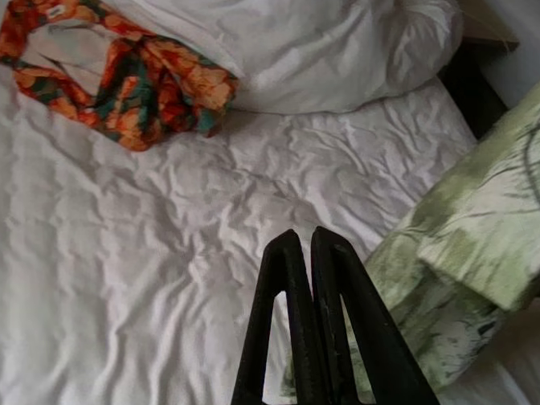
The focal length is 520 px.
[request] From this vantage point, how far off is the small orange-and-dark-green patterned garment? A rough figure will do. Answer in a sentence.
[reply] The small orange-and-dark-green patterned garment appears at a camera distance of 86 centimetres.
[request] Determine whether the small orange-and-dark-green patterned garment is wider than 41 centimetres. Answer yes or no.
[reply] no
[request] Please estimate the real-world length of the small orange-and-dark-green patterned garment, taking its longest visible dimension. A rough figure will do. Answer in a sentence.
[reply] Judging from the image, the small orange-and-dark-green patterned garment is about 45 centimetres long.
